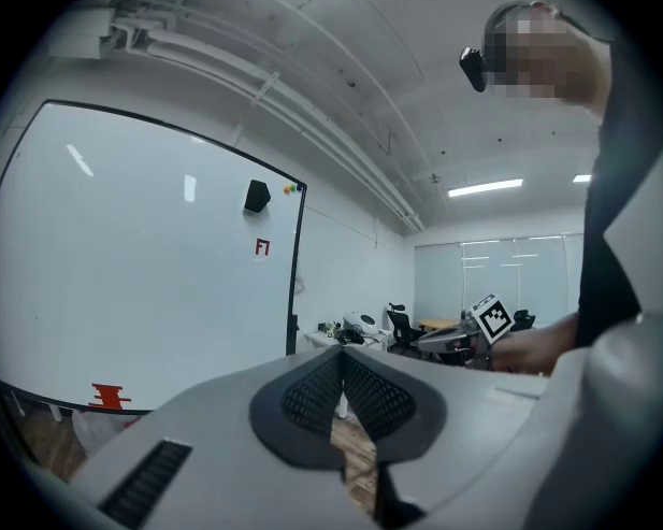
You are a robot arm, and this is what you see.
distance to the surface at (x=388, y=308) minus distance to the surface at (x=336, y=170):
0.79 meters
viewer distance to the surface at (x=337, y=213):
2.20 meters
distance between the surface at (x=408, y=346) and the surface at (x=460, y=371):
3.43 meters
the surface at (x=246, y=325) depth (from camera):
0.50 meters
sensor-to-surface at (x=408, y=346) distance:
2.77 meters
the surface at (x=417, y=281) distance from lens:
3.33 meters
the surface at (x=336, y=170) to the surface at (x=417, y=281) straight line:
2.77 meters
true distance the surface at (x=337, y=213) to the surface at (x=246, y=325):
1.97 meters
